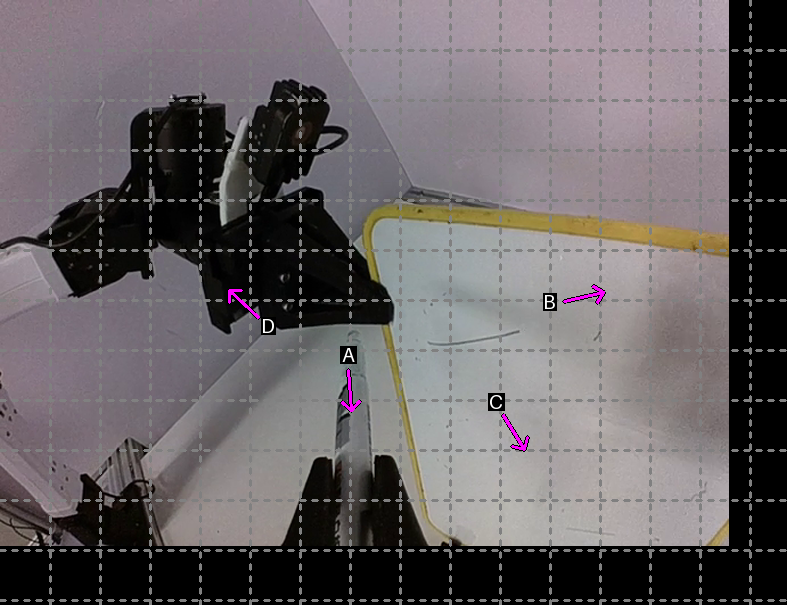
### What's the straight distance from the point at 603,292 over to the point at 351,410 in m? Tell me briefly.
~0.092 m

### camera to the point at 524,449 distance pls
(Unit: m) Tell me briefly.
0.177 m, roughly.

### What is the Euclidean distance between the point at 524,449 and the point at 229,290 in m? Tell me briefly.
Best guess: 0.185 m.

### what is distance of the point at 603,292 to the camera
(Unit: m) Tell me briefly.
Close to 0.116 m.

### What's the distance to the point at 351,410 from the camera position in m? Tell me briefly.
Estimated at 0.110 m.

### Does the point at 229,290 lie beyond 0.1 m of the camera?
yes

